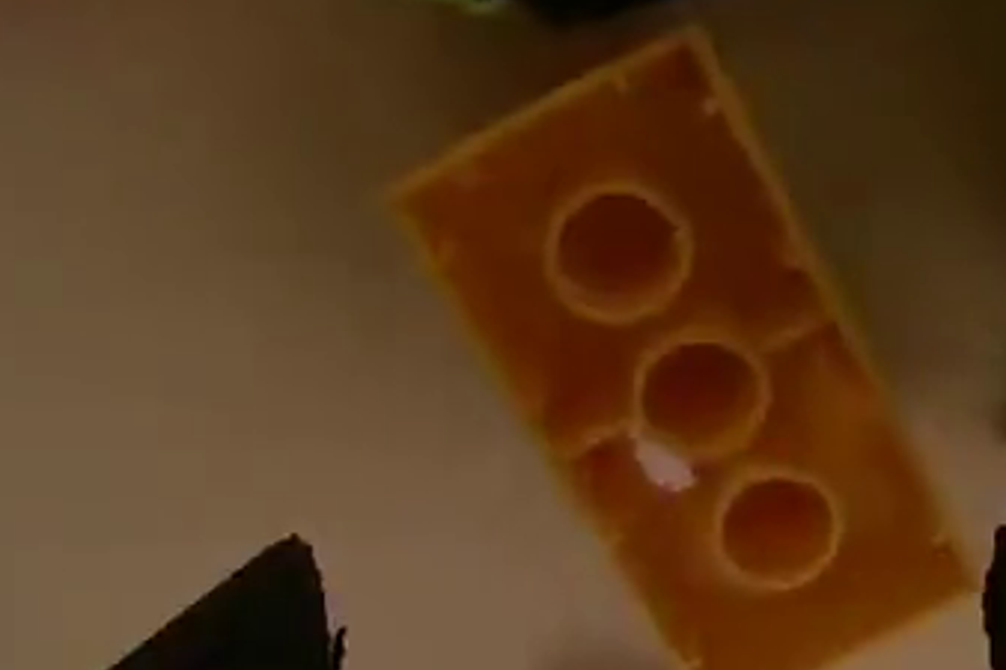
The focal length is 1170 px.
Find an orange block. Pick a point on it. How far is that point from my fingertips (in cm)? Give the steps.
Where the fingertips would meet: pixel (665, 597), depth ≈ 9.5 cm
Orange block: pixel (703, 477), depth ≈ 11.5 cm
Ahead = object depth − fingertip depth = 11.5 − 9.5 = 2.0 cm
Right of the fingertips ≈ 0.4 cm
Down from the fingertips ≈ -0.5 cm
Distance = √(ahead² + right² + down²) = √(2.0² + 0.4² + (-0.5)²) = 2.1 cm
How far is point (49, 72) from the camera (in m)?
0.120
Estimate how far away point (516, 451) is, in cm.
13.3
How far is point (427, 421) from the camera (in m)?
0.132
